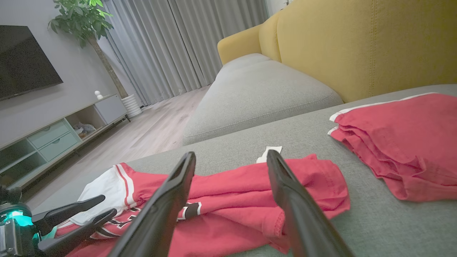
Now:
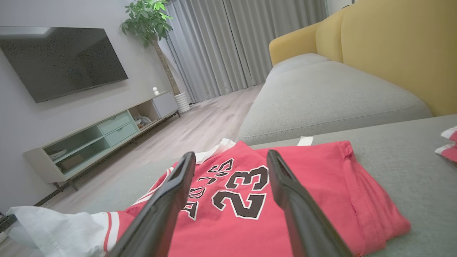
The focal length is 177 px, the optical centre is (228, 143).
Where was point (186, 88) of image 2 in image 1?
[135, 90]
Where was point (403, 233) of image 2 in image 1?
hidden
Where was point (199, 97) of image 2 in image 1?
[151, 99]
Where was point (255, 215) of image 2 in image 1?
hidden
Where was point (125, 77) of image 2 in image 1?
[59, 81]
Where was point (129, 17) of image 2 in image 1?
[59, 13]
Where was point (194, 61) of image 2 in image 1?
[142, 61]
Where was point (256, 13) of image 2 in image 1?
[202, 13]
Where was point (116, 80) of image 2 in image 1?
[48, 85]
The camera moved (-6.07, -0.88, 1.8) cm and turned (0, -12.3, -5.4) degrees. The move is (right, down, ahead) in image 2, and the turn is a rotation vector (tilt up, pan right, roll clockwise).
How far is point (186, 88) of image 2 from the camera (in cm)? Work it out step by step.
Same point in image 1: (135, 90)
Lens distortion: small
Without the rotation = (135, 90) rotated by (0, 12.3, 5.4) degrees = (184, 88)
Parallax in x = 184 - 186 = -2 px, too small to triangulate
Depth by eye ≈ 395.1 cm
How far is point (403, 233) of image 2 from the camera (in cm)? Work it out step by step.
Same point in image 1: hidden, so can't triangulate
Depth by eye ≈ 15.3 cm
